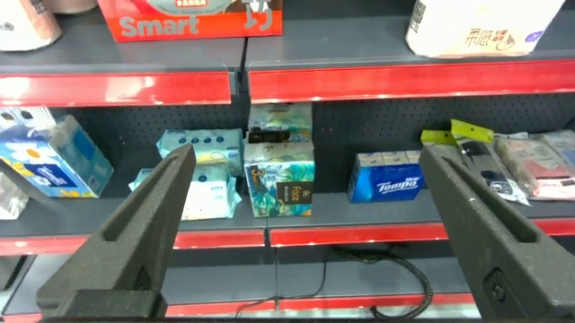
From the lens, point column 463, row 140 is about 75.4 cm away.
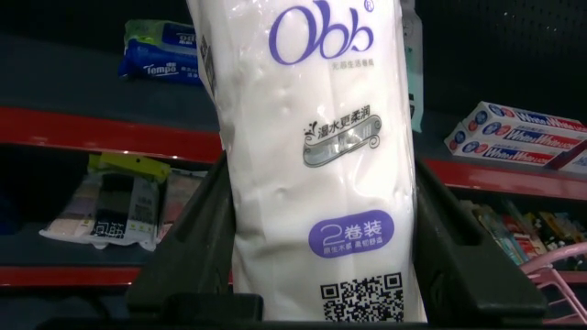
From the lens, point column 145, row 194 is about 71.4 cm away.
